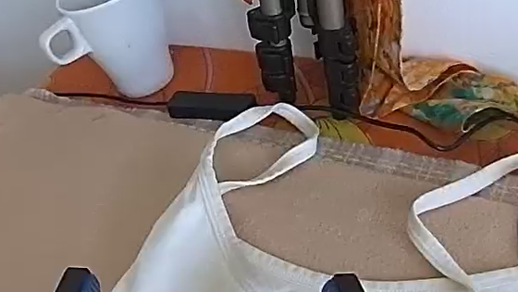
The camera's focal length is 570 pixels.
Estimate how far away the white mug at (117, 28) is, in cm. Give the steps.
Physical size ≈ 10.0 cm
Edges: (39, 41), (165, 21)
Size in the image = sqrt((165 - 39)^2 + (41 - 21)^2) = 128 px
Depth = focal length * physical size / size in the image = 570 * 10.0 / 128 = 44.5 cm
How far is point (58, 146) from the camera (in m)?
0.442
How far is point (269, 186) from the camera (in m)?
0.354
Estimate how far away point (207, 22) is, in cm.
47.8
